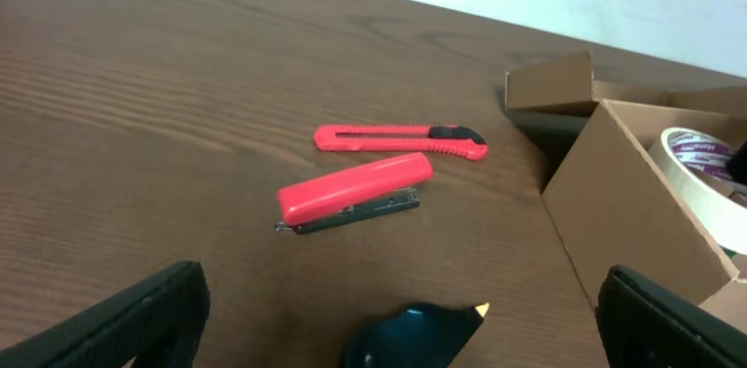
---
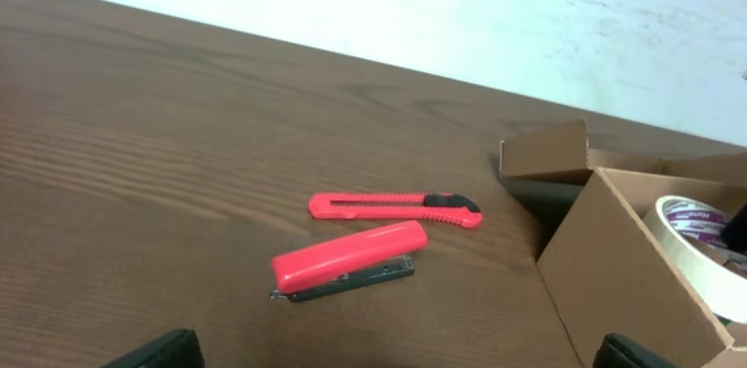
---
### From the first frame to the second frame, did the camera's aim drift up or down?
Up.

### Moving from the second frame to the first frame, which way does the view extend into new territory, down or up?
Down.

